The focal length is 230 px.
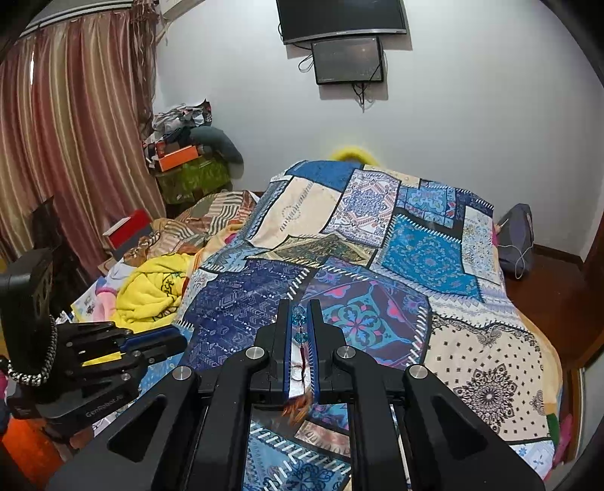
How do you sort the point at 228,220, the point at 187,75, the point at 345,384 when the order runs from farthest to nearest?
the point at 187,75 → the point at 228,220 → the point at 345,384

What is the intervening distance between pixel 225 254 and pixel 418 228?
0.518 m

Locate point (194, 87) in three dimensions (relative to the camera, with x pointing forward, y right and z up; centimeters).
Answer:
(147.3, -83.2, 135.8)

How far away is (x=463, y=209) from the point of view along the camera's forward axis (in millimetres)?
574

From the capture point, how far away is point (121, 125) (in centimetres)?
128.7

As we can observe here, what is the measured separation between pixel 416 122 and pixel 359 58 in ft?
1.609

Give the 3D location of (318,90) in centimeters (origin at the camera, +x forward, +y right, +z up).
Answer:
(119.6, 14.6, 98.9)

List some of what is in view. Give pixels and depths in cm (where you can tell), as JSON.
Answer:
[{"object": "blue beaded bracelet", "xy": [298, 321]}, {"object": "bedspread", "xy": [377, 302], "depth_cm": 32.6}]

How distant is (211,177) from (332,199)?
1.269 meters

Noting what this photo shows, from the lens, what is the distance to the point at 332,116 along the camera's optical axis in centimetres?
127.2

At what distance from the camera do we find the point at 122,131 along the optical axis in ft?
4.305

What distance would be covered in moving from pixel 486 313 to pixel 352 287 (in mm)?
254

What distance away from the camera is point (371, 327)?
0.972 feet

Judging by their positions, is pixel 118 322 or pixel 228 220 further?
pixel 228 220

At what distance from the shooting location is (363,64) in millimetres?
931

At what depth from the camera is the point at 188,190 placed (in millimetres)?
1521

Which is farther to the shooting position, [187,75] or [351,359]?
[187,75]

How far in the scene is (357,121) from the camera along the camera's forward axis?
48.31 inches
